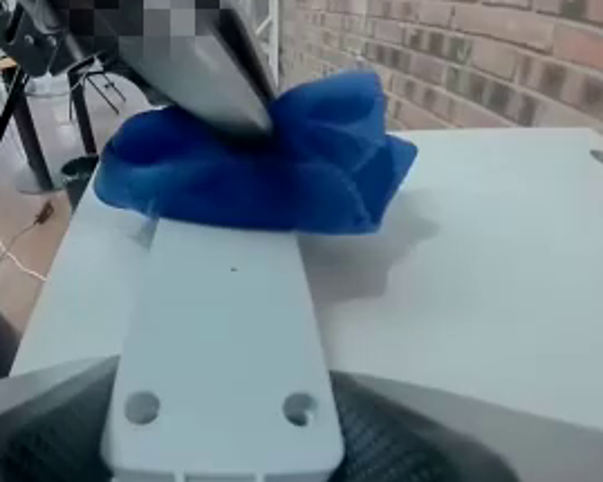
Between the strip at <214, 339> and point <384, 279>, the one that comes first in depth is the strip at <214, 339>.
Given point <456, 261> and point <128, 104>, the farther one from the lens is point <128, 104>.
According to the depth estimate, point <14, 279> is one thousand six millimetres from the camera.
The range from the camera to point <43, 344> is one hundred twelve millimetres.
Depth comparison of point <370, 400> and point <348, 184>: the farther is point <348, 184>.
